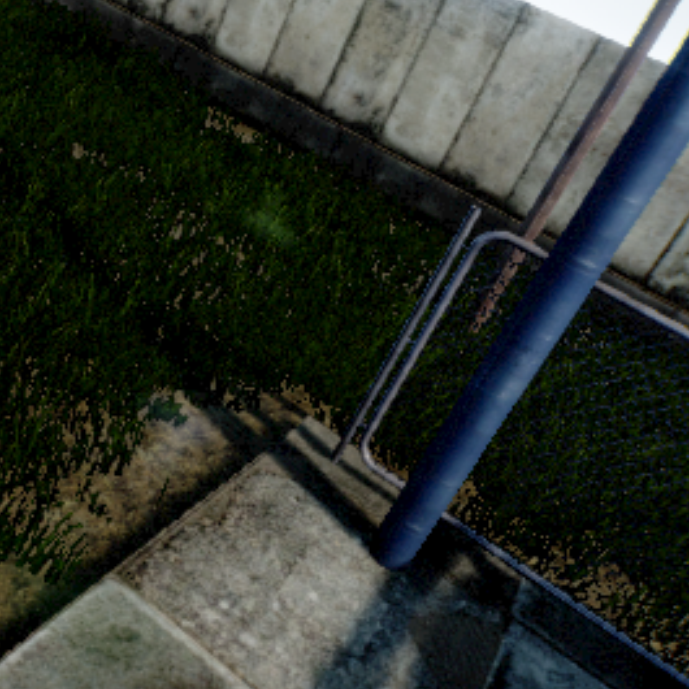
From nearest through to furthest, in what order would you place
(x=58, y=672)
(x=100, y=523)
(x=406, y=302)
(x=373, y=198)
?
(x=58, y=672) < (x=100, y=523) < (x=406, y=302) < (x=373, y=198)

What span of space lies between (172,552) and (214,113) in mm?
10861

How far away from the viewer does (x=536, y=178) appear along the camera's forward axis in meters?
13.7

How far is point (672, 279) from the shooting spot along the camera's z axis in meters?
13.4

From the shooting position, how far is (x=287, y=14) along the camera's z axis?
14483mm

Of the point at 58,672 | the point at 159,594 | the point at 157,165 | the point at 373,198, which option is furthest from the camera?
the point at 373,198

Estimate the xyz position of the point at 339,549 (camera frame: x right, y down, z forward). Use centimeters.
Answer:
(-7, 135, 562)

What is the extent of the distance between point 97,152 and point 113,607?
7.38m

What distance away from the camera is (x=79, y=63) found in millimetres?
12272

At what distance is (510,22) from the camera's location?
13273 millimetres

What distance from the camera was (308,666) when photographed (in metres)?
4.63

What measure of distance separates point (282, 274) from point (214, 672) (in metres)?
5.54

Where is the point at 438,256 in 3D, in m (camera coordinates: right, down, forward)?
(1.33, -1.35, 12.78)

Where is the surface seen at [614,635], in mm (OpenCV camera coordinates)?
(1762, 1940, 5993)

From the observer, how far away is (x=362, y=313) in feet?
29.7

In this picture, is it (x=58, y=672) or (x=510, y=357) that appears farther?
(x=510, y=357)

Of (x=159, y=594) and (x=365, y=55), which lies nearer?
(x=159, y=594)

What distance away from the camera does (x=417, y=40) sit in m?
13.8

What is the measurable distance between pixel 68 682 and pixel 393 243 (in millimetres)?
9412

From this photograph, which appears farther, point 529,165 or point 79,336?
point 529,165

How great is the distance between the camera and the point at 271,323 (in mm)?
7917

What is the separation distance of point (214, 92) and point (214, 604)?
12460mm

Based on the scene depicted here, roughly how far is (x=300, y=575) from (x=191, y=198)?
5947 millimetres
